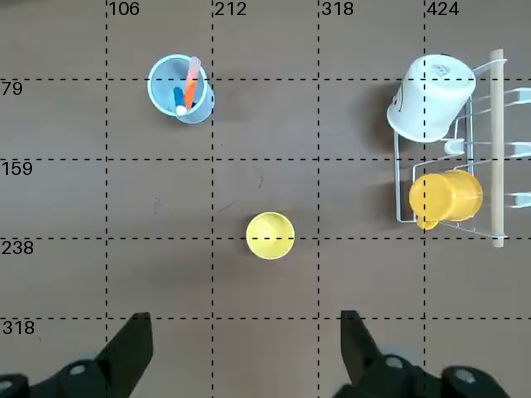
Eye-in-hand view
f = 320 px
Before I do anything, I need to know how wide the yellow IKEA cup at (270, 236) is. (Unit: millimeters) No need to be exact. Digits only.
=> 80
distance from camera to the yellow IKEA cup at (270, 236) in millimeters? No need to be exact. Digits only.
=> 563
